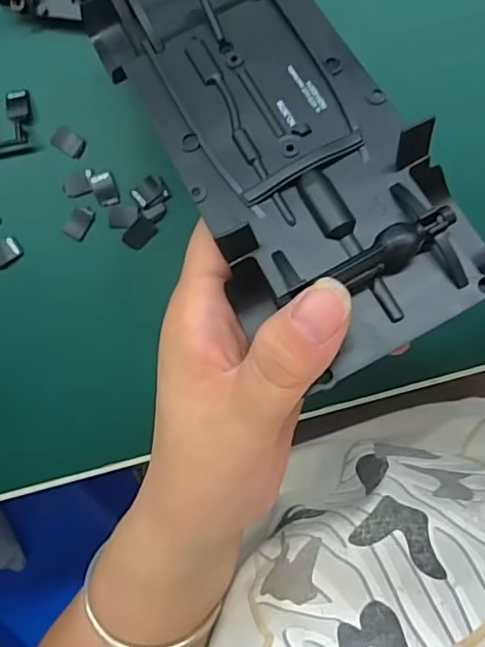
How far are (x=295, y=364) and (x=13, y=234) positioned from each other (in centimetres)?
19.6

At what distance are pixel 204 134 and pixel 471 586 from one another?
6.48 inches

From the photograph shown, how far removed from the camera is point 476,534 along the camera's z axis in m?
0.18

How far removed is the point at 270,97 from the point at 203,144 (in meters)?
0.03

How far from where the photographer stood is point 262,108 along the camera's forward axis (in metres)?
0.17

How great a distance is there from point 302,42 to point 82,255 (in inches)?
6.17

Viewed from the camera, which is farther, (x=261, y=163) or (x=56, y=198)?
(x=56, y=198)

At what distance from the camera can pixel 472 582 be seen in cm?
17.3

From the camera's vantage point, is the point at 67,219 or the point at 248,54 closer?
the point at 248,54

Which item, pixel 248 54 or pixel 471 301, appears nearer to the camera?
pixel 471 301

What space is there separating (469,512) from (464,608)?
0.03 m

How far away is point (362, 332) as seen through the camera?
0.15 metres

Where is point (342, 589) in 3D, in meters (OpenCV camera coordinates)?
(0.033, 0.086, 0.181)

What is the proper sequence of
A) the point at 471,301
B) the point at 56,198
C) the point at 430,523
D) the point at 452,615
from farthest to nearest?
the point at 56,198
the point at 430,523
the point at 452,615
the point at 471,301

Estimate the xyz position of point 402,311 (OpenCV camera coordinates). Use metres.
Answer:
(0.044, -0.003, 0.146)

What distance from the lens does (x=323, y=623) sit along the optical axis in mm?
178

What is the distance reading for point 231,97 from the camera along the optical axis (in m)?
0.17

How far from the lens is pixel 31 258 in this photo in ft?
0.90

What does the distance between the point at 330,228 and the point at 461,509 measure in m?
0.11

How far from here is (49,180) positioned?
10.56 inches

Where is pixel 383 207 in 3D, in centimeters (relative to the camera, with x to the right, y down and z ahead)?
(4.1, -3.4, 15.3)

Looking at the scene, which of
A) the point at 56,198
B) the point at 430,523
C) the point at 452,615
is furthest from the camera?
the point at 56,198

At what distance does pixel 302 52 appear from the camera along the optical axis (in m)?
0.17
